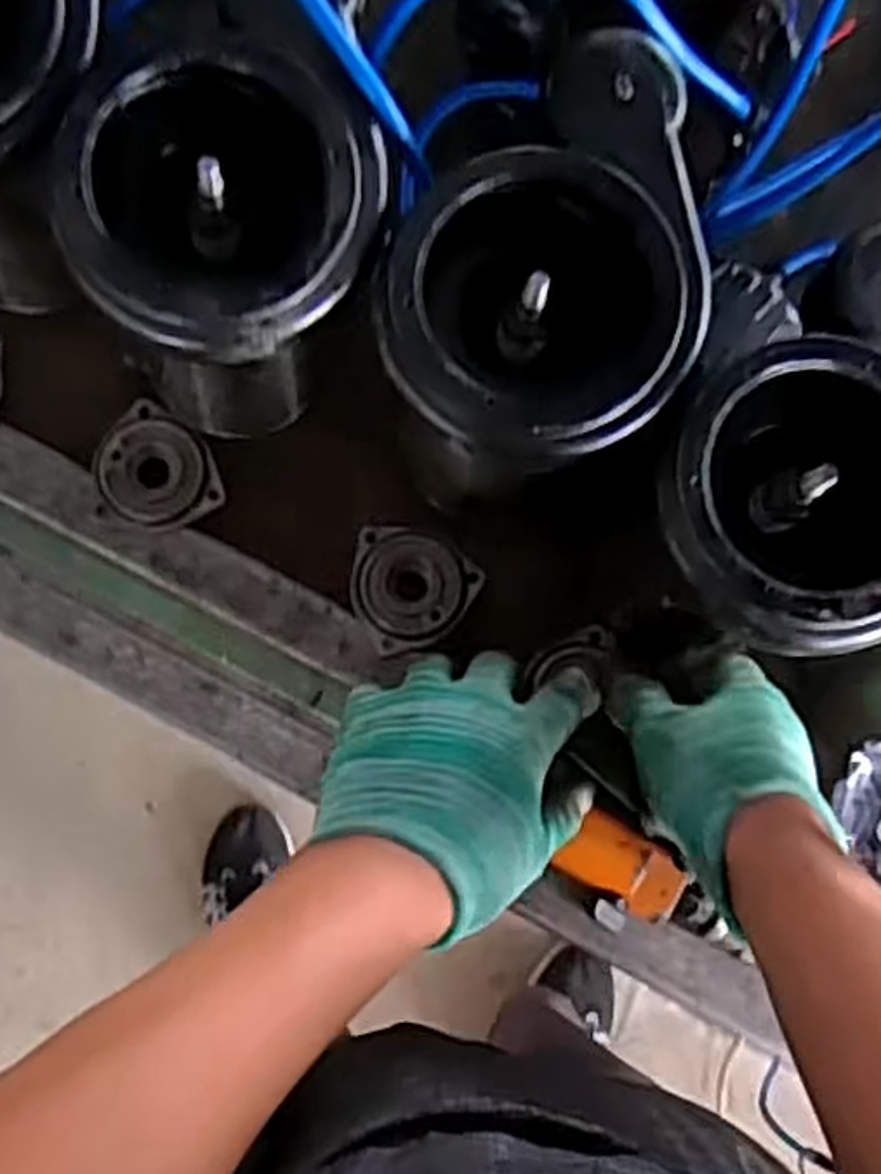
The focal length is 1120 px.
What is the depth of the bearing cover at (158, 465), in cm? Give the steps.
Edges: (109, 429), (219, 509)
Real span ≈ 7.0 cm
Span in the image = √((219 - 109)² + (509 - 429)²) = 136 px
Depth = focal length · real span / span in the image = 1120 · 7.0 / 136 = 57.6 cm
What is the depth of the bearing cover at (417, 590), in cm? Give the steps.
Edges: (349, 585), (484, 585)
Real span ≈ 7.0 cm
Span in the image = 484 - 349 = 135 px
Depth = focal length · real span / span in the image = 1120 · 7.0 / 135 = 58.1 cm
